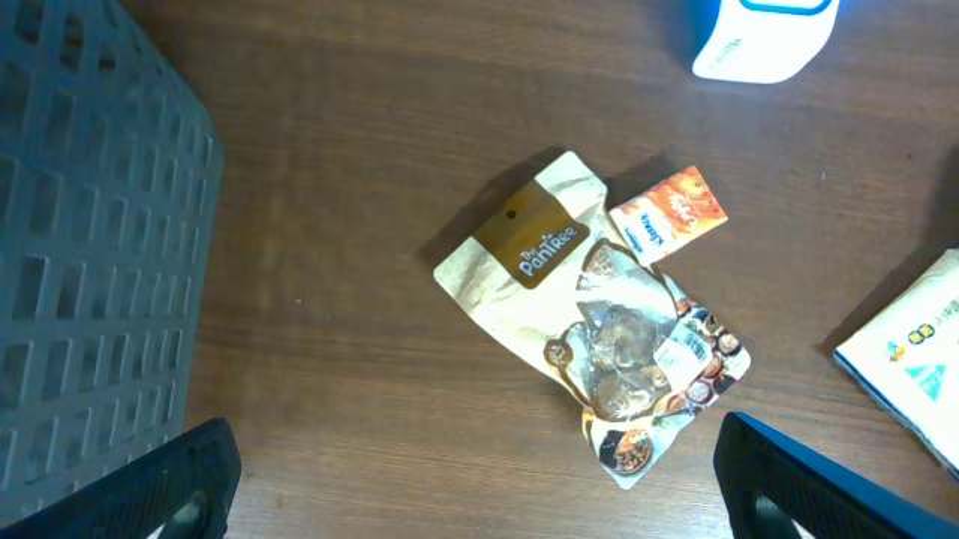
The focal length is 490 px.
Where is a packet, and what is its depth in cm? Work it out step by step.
Location: (544, 277)
Edges: (500, 210), (690, 422)
Size in the image = √((690 − 500)² + (422 − 210)²) = 285 px
True size ≈ 22.1 cm
Distance = focal length × true size ÷ size in the image = 490 × 22.1 ÷ 285 = 38.0 cm
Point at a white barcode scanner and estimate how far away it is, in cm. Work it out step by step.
Location: (770, 32)
Edges: (706, 41), (824, 41)
Size in the image = 824 − 706 = 118 px
True size ≈ 9.0 cm
Distance = focal length × true size ÷ size in the image = 490 × 9.0 ÷ 118 = 37.4 cm
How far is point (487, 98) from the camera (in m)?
0.415
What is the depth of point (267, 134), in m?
0.405
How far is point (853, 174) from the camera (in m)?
0.421
